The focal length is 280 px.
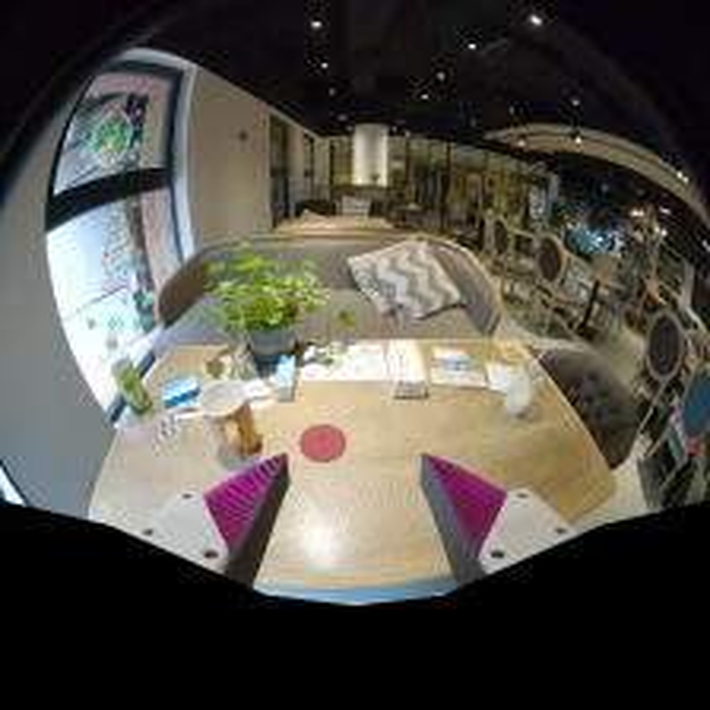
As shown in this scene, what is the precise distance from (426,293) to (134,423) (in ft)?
4.43

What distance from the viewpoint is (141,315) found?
1237 millimetres

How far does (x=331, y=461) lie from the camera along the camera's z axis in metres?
0.47

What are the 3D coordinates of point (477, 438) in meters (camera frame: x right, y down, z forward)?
(0.245, 0.174, 0.509)

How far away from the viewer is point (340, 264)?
156.4 cm

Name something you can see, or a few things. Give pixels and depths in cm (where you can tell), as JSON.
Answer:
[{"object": "grey chair", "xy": [597, 397]}, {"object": "patterned cushion", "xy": [404, 277], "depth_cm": 138.4}, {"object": "light wooden table", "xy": [381, 477], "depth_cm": 44.6}, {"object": "paper cup", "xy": [236, 423], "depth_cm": 39.8}, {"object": "round red coaster", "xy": [324, 442], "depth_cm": 50.6}, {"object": "pale cup", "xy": [518, 388], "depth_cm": 53.8}]

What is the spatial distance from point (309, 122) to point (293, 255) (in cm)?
424.4

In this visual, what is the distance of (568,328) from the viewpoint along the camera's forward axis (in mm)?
2475

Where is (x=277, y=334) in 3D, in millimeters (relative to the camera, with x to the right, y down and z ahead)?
(-186, -45, 630)

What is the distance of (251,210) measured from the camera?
2.57 m

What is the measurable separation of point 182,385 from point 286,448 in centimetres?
32.1

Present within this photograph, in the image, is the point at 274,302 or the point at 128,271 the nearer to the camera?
the point at 274,302

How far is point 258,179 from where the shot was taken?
8.458ft

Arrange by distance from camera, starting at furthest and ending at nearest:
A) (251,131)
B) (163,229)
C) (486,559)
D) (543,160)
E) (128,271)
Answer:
(543,160) > (251,131) > (163,229) > (128,271) > (486,559)

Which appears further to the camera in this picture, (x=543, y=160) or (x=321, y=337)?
(x=543, y=160)

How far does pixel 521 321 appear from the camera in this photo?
2.54 meters

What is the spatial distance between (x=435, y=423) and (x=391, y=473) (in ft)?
0.51

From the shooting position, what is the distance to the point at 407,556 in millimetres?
323
